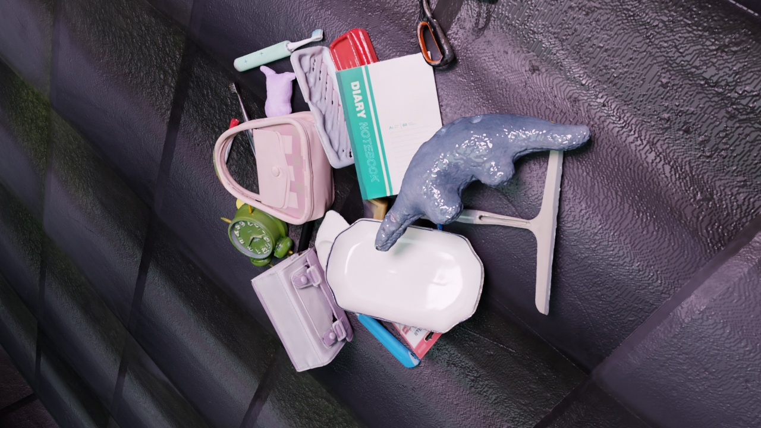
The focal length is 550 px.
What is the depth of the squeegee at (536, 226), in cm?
83.6
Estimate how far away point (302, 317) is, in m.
0.995
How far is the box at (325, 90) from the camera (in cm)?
88.2
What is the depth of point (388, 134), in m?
0.849
